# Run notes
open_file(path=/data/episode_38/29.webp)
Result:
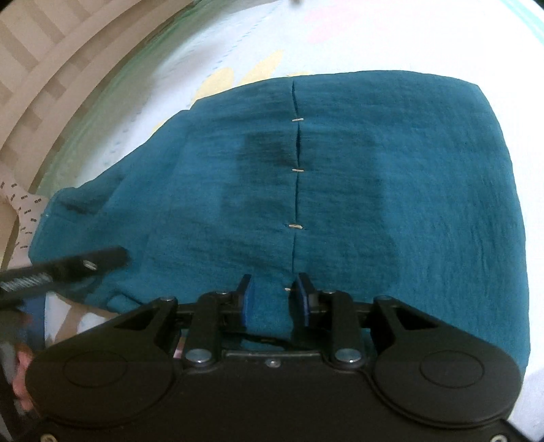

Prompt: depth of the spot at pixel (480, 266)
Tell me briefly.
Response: 3.7 inches from the camera.

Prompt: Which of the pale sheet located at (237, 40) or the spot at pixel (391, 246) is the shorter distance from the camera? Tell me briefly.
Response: It looks like the spot at pixel (391, 246) is nearer.

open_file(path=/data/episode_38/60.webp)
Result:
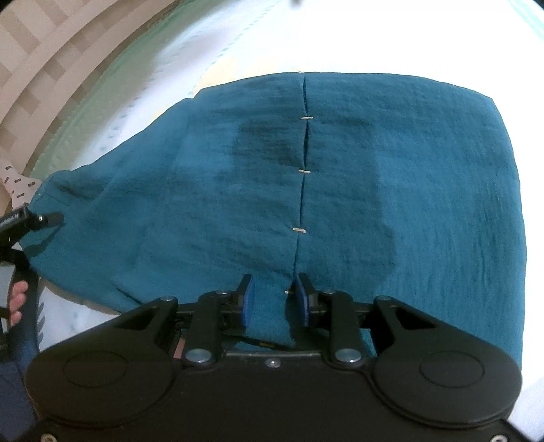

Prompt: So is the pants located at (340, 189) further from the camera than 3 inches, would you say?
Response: Yes.

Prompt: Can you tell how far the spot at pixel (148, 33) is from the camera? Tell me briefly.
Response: The camera is 25.0 inches from the spot at pixel (148, 33).

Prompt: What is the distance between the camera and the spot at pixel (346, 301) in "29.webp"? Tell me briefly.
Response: 3.4 inches, roughly.

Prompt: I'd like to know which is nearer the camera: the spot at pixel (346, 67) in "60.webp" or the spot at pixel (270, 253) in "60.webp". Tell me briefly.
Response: Pretty sure it's the spot at pixel (270, 253) in "60.webp".

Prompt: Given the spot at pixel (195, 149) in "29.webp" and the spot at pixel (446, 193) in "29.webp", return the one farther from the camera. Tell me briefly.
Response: The spot at pixel (195, 149) in "29.webp" is deeper.

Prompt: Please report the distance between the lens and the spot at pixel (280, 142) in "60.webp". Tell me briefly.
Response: Depth: 6.3 inches.

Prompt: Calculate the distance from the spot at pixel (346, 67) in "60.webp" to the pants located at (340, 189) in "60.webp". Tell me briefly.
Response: About 6.0 inches, straight-line.

